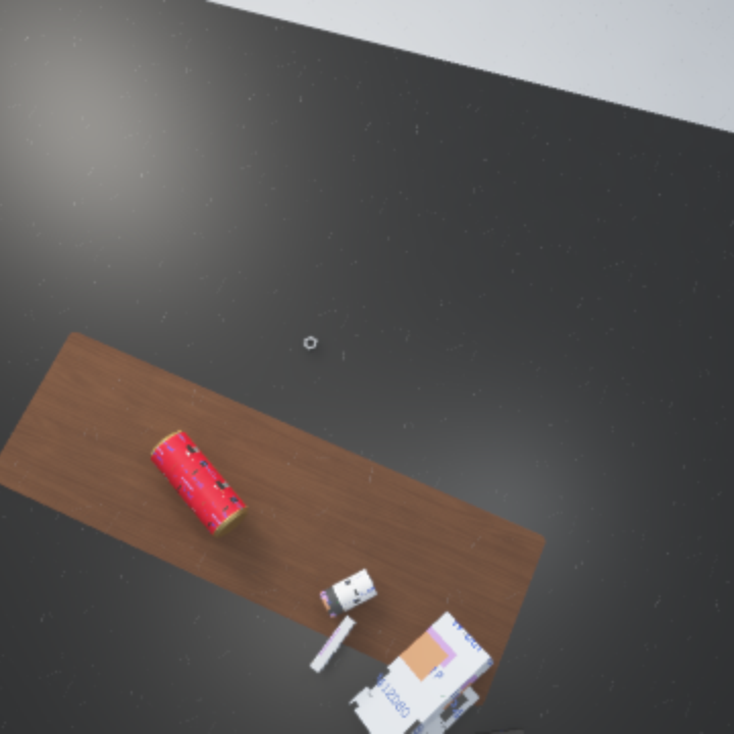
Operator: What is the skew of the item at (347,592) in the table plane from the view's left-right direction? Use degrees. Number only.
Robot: 27
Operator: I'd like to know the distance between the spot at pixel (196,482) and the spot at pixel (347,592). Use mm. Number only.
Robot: 224
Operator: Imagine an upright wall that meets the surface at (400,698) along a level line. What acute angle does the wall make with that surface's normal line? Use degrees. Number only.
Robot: 37
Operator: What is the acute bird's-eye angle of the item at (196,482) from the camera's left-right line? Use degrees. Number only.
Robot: 49
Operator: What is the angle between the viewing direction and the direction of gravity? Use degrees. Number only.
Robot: 17
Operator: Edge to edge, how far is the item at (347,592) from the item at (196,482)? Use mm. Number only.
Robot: 131
